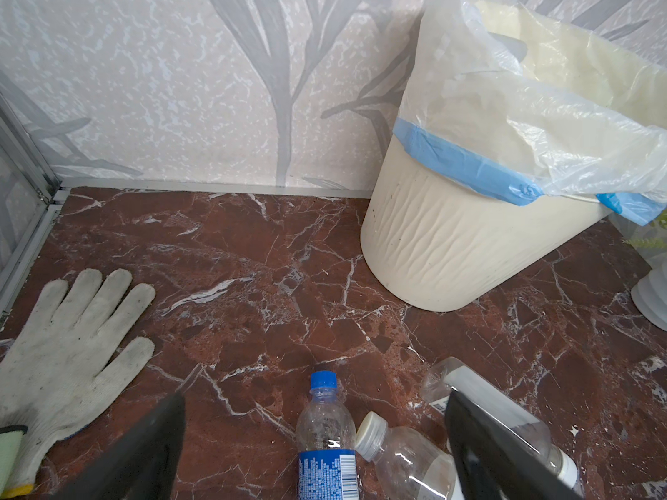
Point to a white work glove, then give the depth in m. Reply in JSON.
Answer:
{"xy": [67, 346], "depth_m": 0.296}

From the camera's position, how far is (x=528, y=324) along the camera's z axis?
0.475 metres

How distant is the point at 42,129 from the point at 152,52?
211 mm

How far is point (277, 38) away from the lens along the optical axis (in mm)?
364

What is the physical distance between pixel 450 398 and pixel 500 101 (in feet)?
0.673

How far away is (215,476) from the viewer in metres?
0.275

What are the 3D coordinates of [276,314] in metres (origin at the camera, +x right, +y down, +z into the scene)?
(-0.080, 0.084, 0.384)

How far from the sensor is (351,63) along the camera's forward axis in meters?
0.408

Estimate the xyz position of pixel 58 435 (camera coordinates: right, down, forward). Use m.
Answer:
(-0.266, 0.167, 0.253)

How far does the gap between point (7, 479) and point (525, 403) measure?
56.9 cm

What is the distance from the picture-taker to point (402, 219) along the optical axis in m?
0.354

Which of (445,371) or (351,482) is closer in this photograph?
(351,482)

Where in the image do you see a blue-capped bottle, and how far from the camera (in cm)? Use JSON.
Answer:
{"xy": [325, 450], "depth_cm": 26.3}

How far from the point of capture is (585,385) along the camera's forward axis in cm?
43.6

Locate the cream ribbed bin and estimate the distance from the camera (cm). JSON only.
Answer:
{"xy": [457, 255], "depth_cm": 33.2}

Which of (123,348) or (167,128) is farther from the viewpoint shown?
(167,128)

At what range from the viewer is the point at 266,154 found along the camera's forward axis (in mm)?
493

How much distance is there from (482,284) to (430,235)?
0.106 metres

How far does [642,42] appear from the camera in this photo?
474mm
